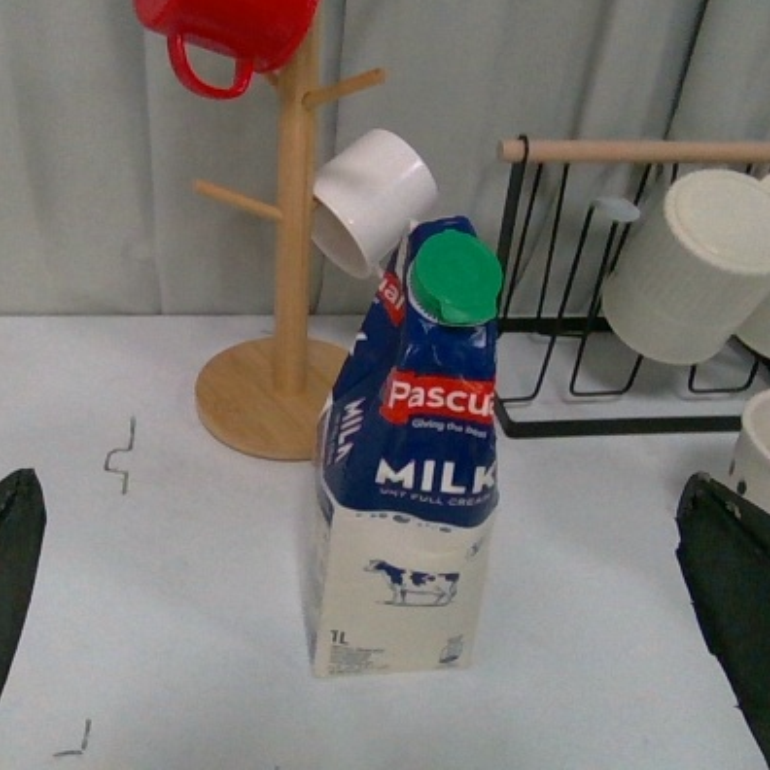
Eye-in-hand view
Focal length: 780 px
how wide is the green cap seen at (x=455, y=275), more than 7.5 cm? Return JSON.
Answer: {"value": false}
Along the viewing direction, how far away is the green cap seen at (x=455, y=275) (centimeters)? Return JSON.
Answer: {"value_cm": 25.8}
